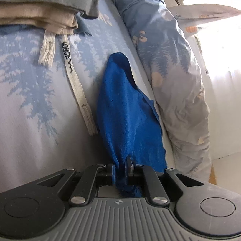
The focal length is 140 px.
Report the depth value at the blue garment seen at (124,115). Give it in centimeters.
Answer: 17.9cm
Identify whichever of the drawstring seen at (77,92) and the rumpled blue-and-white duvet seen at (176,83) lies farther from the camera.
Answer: the rumpled blue-and-white duvet
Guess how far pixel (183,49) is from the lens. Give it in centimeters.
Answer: 56.9cm
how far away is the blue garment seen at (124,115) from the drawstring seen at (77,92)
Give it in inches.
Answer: 2.8in
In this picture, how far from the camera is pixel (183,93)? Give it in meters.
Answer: 0.639m
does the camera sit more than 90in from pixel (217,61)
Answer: no
